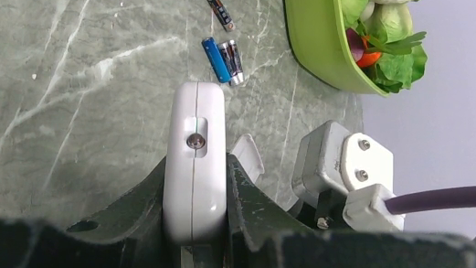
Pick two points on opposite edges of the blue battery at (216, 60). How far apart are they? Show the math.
Physical size ≈ 4.3 cm
Opposite edges: (206, 38), (226, 82)
Size in pixels = √((226 − 206)² + (82 − 38)²) = 48 px
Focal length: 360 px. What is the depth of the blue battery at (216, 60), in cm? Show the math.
Distance from the camera = focal length × physical size ÷ size in pixels = 360 × 4.3 ÷ 48 = 32.2 cm
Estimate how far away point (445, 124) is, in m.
0.759
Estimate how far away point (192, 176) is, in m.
0.095
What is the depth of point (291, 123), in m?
0.466
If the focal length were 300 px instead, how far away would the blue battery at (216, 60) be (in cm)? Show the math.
Distance from the camera = focal length × physical size ÷ size in pixels = 300 × 4.3 ÷ 48 = 26.9 cm
